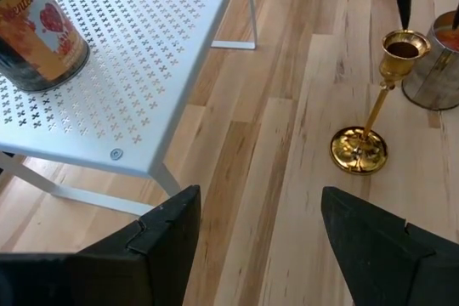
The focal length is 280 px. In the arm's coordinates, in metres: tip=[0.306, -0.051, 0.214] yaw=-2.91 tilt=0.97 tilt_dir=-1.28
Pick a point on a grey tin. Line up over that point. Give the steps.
Grey tin: pixel (447, 73)
Where the gripper would land: (265, 291)
Offset right in the image ≈ 0.221 m
Offset up in the image ≈ 0.209 m
Image right, in the arm's axes = (cos(yaw), sin(yaw)) = (cos(-2.91), sin(-2.91)) = (-0.973, -0.230)
Image up, in the arm's axes = (-sin(yaw), cos(yaw)) = (0.230, -0.973)
Move = offset right × image right + offset up × image up = 0.221 × (-0.973, -0.230) + 0.209 × (0.230, -0.973) = (-0.167, -0.254) m
Goal = tip + move = (0.306, -0.051) + (-0.167, -0.254) = (0.139, -0.305) m
Distance to move = √((-0.167)² + (-0.254)²) = 0.304 m
Lined up to begin with (within 0.02 m)? 0.304 ≥ 0.02, so no
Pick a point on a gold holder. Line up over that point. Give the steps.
Gold holder: pixel (358, 144)
Where the gripper would land: (265, 291)
Offset right in the image ≈ 0.120 m
Offset up in the image ≈ 0.152 m
Image right, in the arm's axes = (cos(yaw), sin(yaw)) = (cos(-2.91), sin(-2.91)) = (-0.973, -0.230)
Image up, in the arm's axes = (-sin(yaw), cos(yaw)) = (0.230, -0.973)
Move = offset right × image right + offset up × image up = 0.120 × (-0.973, -0.230) + 0.152 × (0.230, -0.973) = (-0.082, -0.175) m
Goal = tip + move = (0.306, -0.051) + (-0.082, -0.175) = (0.224, -0.226) m
Distance to move = √((-0.082)² + (-0.175)²) = 0.193 m
Lined up to begin with (within 0.02 m)? 0.193 ≥ 0.02, so no
